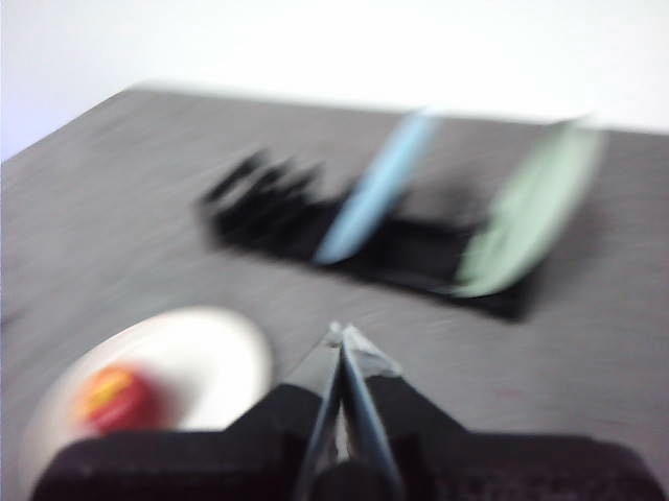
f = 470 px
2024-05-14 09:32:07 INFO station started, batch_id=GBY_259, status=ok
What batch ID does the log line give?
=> The batch ID is GBY_259.
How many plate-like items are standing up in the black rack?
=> Two
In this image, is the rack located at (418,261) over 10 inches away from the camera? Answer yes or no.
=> yes
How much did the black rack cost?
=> I can't tell the rack's price from the photo.
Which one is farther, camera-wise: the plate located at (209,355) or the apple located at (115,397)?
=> the plate
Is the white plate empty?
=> No
